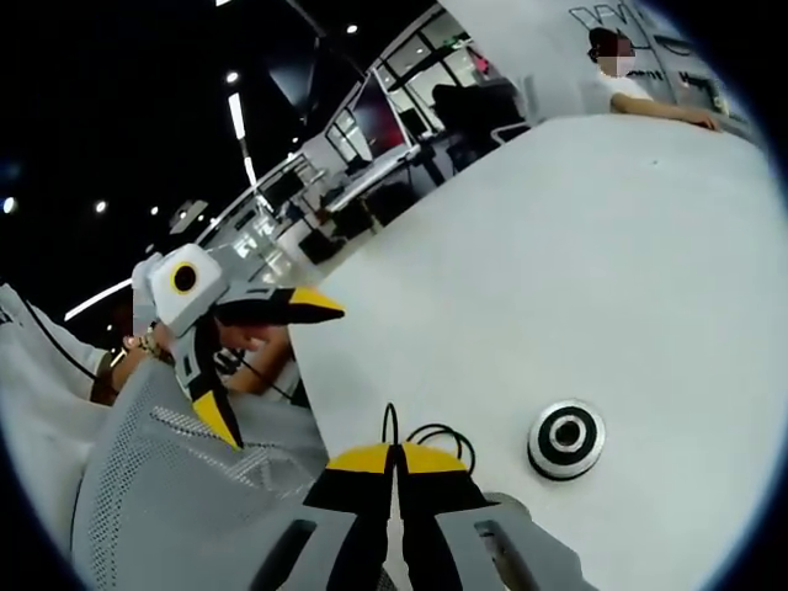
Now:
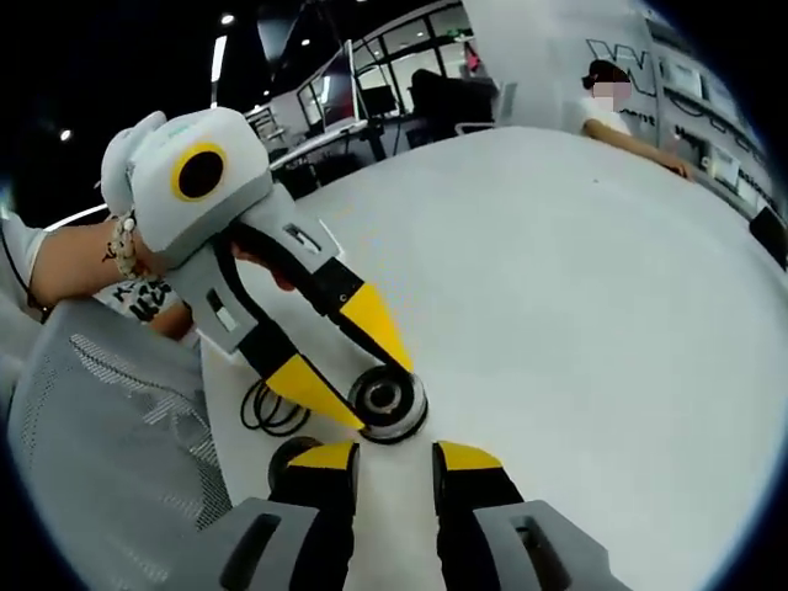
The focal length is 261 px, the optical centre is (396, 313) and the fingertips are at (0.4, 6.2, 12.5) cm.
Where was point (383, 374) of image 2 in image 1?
[566, 412]
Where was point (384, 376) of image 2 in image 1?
[567, 413]
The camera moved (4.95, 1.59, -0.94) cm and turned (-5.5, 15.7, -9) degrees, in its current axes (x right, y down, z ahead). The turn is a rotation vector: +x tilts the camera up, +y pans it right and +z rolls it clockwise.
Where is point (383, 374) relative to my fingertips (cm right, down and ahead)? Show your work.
Match in image 1: (566, 412)
Lens distortion: too large to triangulate
Depth: about 13.7 cm
Right of the camera = (x - centre x) * depth / focal length = (383 - 396) * 13.7 / 261 = -0.7 cm
Down from the camera = (y - centre y) * depth / focal length = (374 - 313) * 13.7 / 261 = 3.2 cm
Offset = (right, down, depth) - fingertips = (-0.7, 3.2, 13.7) - (0.4, 6.2, 12.5) = (-1.1, -3.0, 1.2) cm
Between the fingers? no
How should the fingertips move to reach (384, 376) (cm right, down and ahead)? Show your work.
Match in image 1: (567, 413)
Lens distortion: too large to triangulate
Depth: about 13.6 cm
Right of the camera = (x - centre x) * depth / focal length = (384 - 396) * 13.6 / 261 = -0.6 cm
Down from the camera = (y - centre y) * depth / focal length = (376 - 313) * 13.6 / 261 = 3.3 cm
Offset = (right, down, depth) - fingertips = (-0.6, 3.3, 13.6) - (0.4, 6.2, 12.5) = (-1.0, -2.9, 1.1) cm
Between the fingers? no
